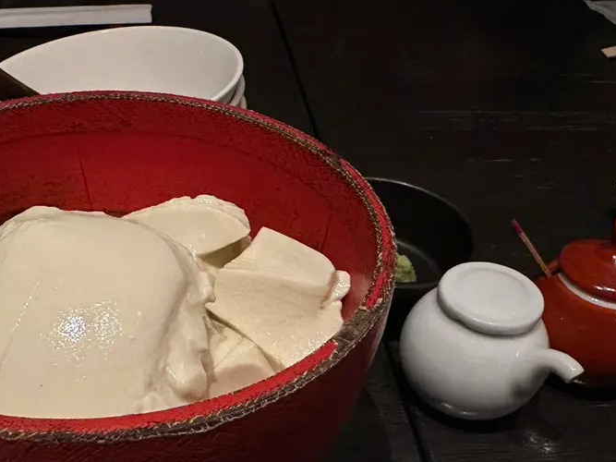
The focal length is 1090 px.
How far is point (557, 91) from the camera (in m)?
0.736
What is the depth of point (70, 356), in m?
0.360
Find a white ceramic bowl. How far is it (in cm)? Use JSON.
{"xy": [128, 64], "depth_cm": 63.8}
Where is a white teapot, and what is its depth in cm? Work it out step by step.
Location: (479, 344)
Edges: (400, 341), (579, 363)
Apparent span = sqrt((579 - 400)^2 + (363 - 341)^2) = 180 px
Actual span: about 7.5 cm
Depth = focal length * actual span / apparent span = 1090 * 7.5 / 180 = 45.4 cm
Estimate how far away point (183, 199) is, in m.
0.434
